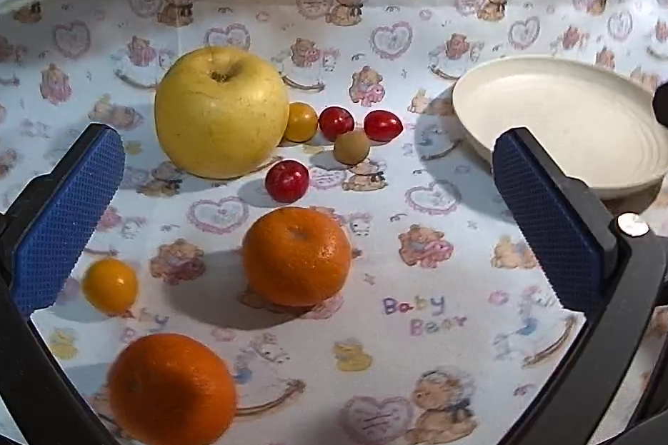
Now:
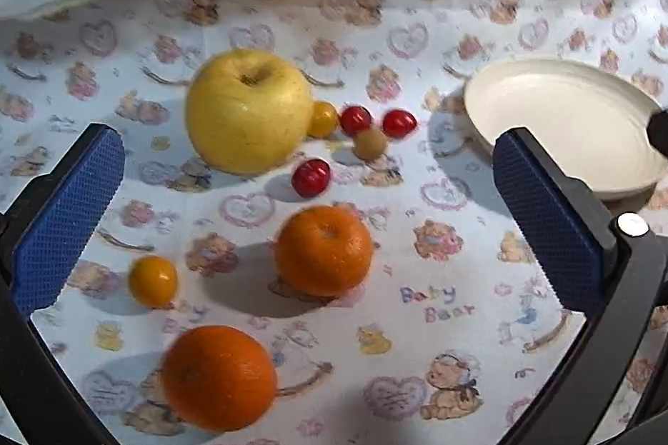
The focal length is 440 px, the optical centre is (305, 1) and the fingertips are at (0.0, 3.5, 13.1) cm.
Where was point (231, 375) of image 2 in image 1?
[179, 388]
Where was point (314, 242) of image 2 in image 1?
[283, 245]
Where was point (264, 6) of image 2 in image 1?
[240, 5]
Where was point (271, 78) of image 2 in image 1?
[242, 74]
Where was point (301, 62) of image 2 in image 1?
[278, 63]
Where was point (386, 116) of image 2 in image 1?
[369, 117]
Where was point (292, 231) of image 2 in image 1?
[259, 233]
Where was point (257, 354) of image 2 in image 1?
[214, 367]
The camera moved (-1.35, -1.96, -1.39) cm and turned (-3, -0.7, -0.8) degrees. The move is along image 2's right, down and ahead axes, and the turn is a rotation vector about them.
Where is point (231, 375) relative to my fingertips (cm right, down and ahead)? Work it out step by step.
In image 1: (179, 388)
Lens distortion: too large to triangulate
Depth by eye ≈ 11.6 cm
Right of the camera ≈ -2.7 cm
Down from the camera ≈ 13.8 cm
Offset = (right, down, depth) − fingertips = (-2.7, 13.8, 11.6) − (0.0, 3.5, 13.1) = (-2.7, 10.3, -1.5) cm
Would the fingertips close on that exact spot? no
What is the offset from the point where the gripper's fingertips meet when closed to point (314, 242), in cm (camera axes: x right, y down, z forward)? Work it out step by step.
In image 1: (283, 245)
Lens distortion: too large to triangulate
Depth by eye ≈ 18.7 cm
Right of the camera ≈ 0.5 cm
Down from the camera ≈ 11.5 cm
Offset = (right, down, depth) − fingertips = (0.5, 11.5, 18.7) − (0.0, 3.5, 13.1) = (0.5, 8.0, 5.6) cm
Would the fingertips close on that exact spot? no
